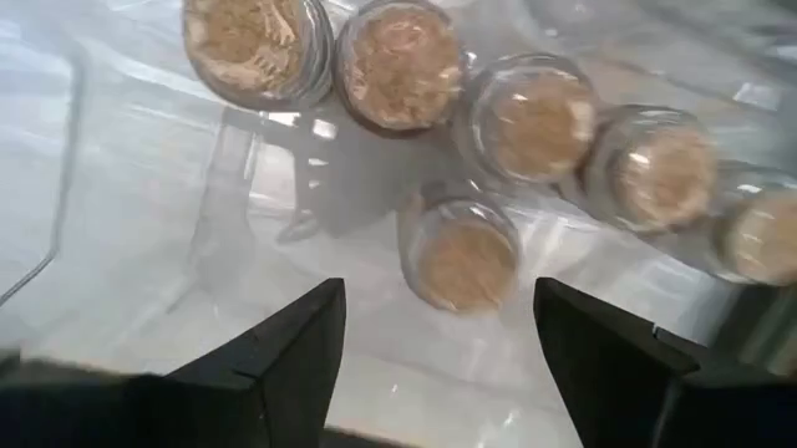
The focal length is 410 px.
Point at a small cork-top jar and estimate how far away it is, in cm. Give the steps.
Pixel: (527, 117)
Edge pixels: (517, 186), (535, 54)
Size in pixels = √((535 − 517)² + (186 − 54)²) = 133 px
Actual size ≈ 3.7 cm
Distance from the camera = focal length × actual size ÷ size in pixels = 410 × 3.7 ÷ 133 = 11.4 cm
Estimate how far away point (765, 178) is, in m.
0.123
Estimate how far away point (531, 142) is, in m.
0.113
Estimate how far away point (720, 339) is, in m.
0.207
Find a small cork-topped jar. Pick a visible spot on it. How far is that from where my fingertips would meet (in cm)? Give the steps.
Where the fingertips would meet: at (442, 294), depth ≈ 10.9 cm
Small cork-topped jar: at (400, 62), depth ≈ 10.8 cm
Ahead = object depth − fingertip depth = 10.8 − 10.9 = -0.1 cm
Right of the fingertips ≈ -1.1 cm
Down from the fingertips ≈ -6.2 cm
Straight-line distance = √(ahead² + right² + down²) = √((-0.1)² + (-1.1)² + (-6.2)²) = 6.3 cm
